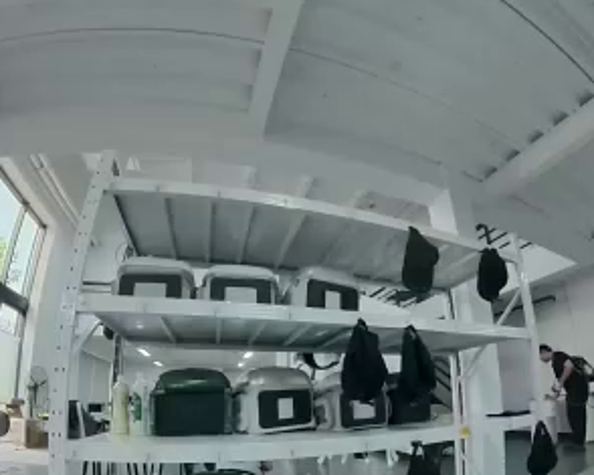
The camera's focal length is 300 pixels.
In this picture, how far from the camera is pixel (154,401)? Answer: ~0.9 m
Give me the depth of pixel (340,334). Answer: ~1.2 m
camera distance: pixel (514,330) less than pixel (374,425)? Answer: No
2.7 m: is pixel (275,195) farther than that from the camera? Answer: No
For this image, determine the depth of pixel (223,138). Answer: ~2.0 m
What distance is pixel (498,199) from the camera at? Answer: ~2.5 m
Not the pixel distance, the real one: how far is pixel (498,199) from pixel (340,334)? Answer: ~2.1 m
